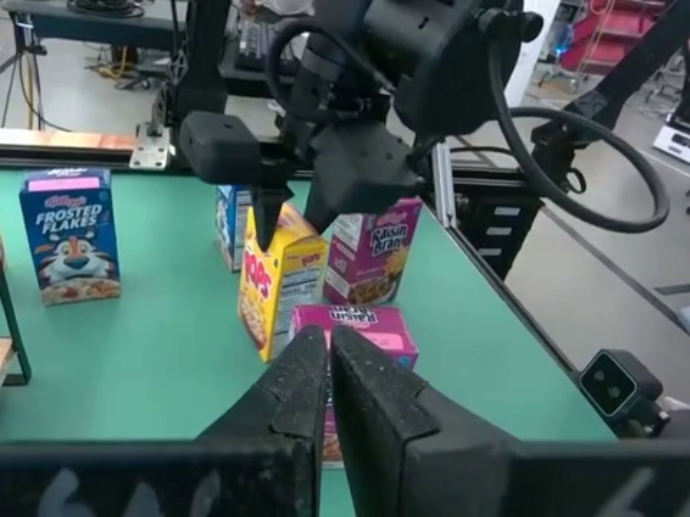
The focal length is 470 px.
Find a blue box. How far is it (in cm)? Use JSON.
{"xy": [66, 194], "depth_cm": 38.8}
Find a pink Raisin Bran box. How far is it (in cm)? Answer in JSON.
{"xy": [378, 322], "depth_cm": 29.1}
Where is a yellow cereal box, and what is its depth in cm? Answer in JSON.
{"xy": [283, 270], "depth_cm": 36.3}
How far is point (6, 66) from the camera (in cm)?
364.4
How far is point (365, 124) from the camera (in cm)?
30.2
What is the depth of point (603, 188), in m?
3.090
